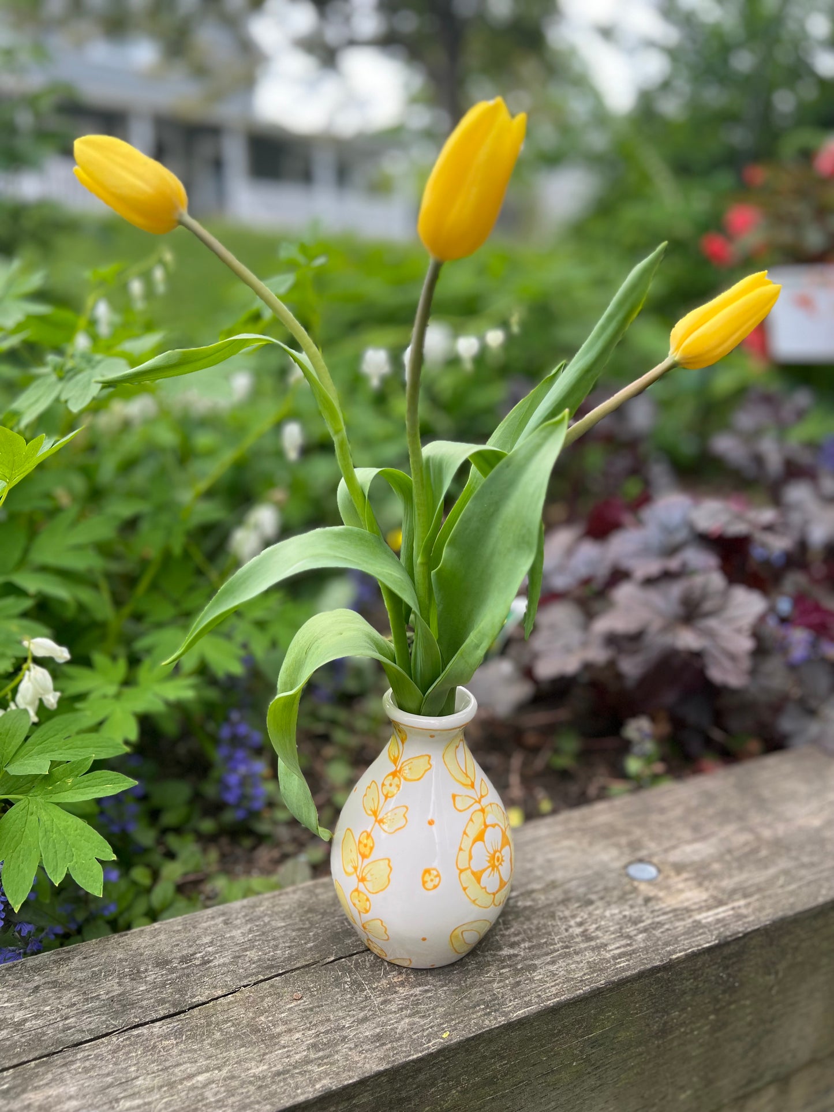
[INFO] the pear shaped bud vase at (424, 843) max extent (centimetres): 11.6
[INFO] true width of the pear shaped bud vase at (424, 843) (centimetres): 7.2
[INFO] the curved green leaf at (489, 557) real-world length (centimetres): 12.6
[INFO] the curved green leaf at (489, 557) physical width (centimetres): 3.3
